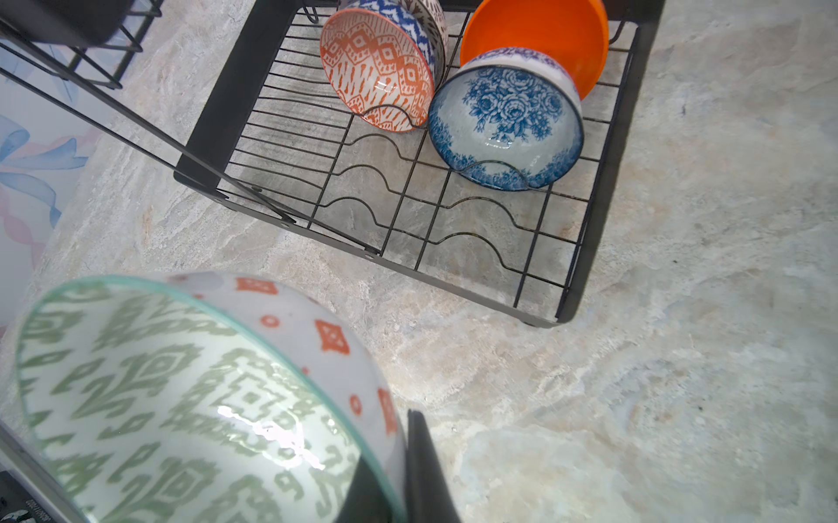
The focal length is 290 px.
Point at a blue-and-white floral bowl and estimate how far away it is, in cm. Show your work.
Position in the image: (504, 118)
Edge pixels: (498, 49), (512, 190)
Apparent size = sqrt((512 - 498)**2 + (190 - 49)**2) = 142 px
Physical size ~ 11.6 cm
Depth = focal length * physical size / apparent size = 290 * 11.6 / 142 = 23.7 cm
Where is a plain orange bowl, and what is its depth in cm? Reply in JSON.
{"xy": [563, 28], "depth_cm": 22.6}
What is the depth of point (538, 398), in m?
0.25
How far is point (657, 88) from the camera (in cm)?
27.8
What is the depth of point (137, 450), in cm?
11.0
